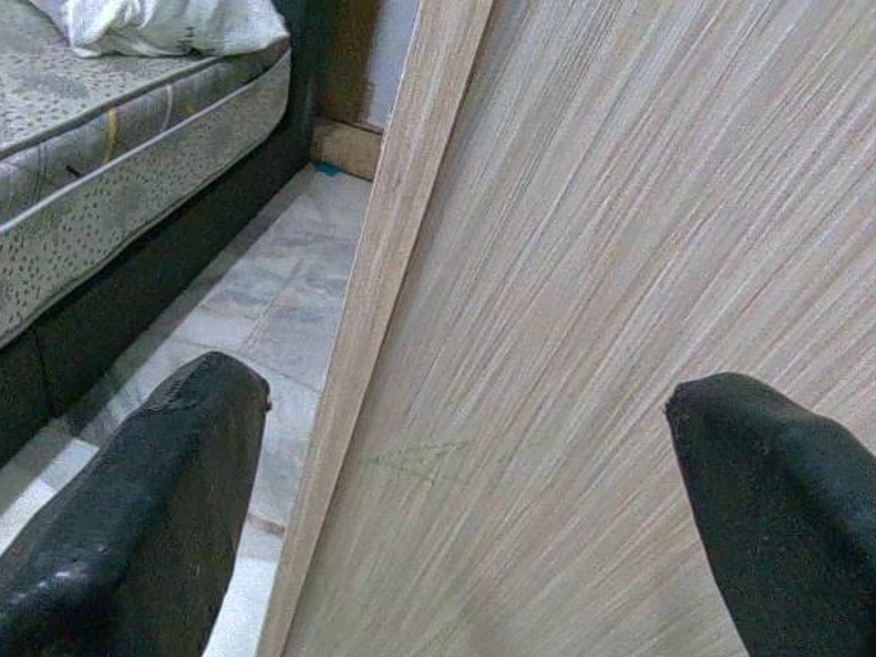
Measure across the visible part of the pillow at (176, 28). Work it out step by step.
Actual size ≈ 36.1 cm
Opposite edges: (58, 28), (284, 28)
Apparent size = 284 − 58 = 226 px
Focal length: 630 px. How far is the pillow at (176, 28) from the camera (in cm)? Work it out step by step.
Distance from the camera = focal length × actual size ÷ apparent size = 630 × 36.1 ÷ 226 = 100.6 cm
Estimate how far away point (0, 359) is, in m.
0.785
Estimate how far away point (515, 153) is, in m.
0.148
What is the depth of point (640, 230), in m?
0.145
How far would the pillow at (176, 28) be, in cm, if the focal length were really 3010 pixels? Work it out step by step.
Distance from the camera = focal length × actual size ÷ apparent size = 3010 × 36.1 ÷ 226 = 480.8 cm
